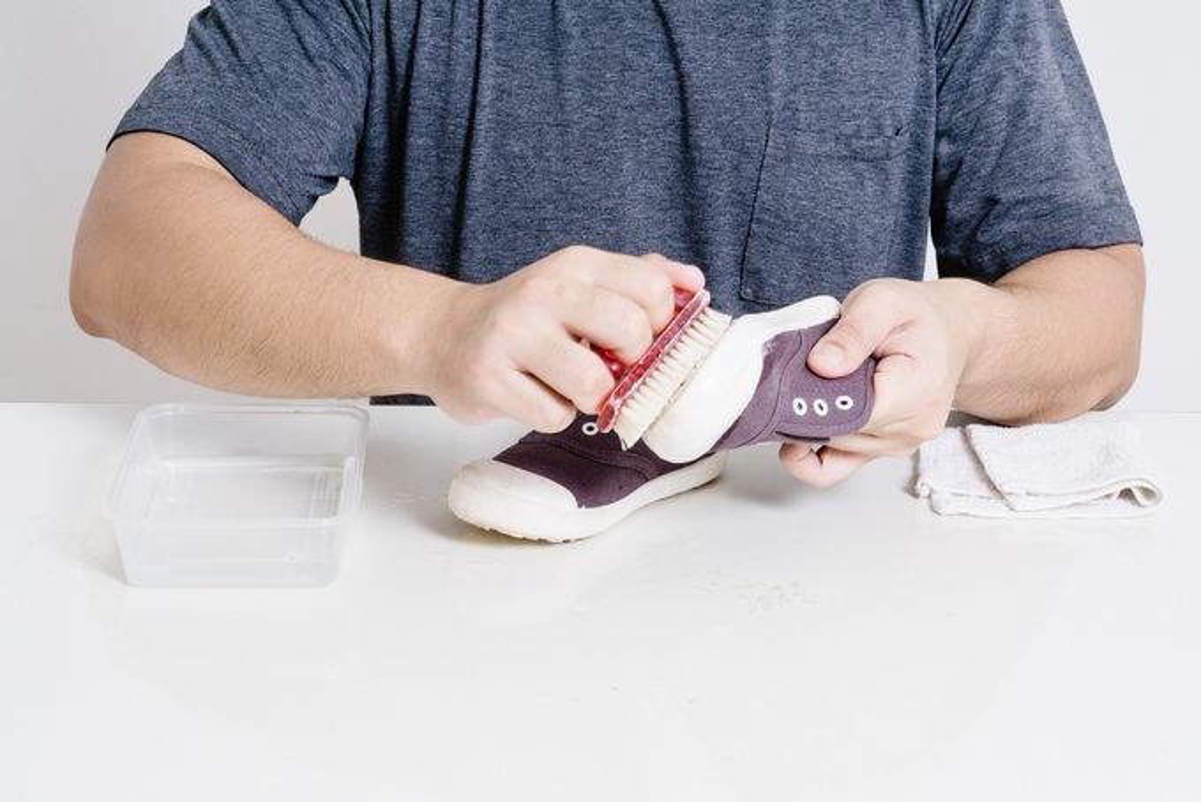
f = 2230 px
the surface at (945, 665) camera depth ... 1.18 m.
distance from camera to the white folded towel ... 1.38 m.
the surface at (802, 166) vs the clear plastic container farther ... The surface at (802, 166).
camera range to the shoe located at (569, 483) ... 1.30 m.
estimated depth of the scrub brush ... 1.20 m.
